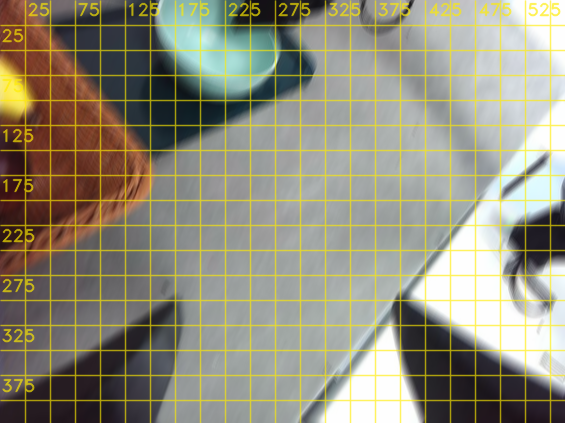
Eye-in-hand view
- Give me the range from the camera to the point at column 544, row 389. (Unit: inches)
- 2.9 in
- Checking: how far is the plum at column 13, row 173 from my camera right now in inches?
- 10.5 in
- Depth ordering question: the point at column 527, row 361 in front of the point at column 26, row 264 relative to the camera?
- no
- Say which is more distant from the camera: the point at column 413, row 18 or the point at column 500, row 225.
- the point at column 413, row 18
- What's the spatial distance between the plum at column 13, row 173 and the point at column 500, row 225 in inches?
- 21.4 in
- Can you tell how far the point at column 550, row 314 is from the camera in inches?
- 20.3 in
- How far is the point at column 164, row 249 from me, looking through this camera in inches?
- 13.7 in
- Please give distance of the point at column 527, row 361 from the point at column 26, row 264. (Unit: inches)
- 20.1 in
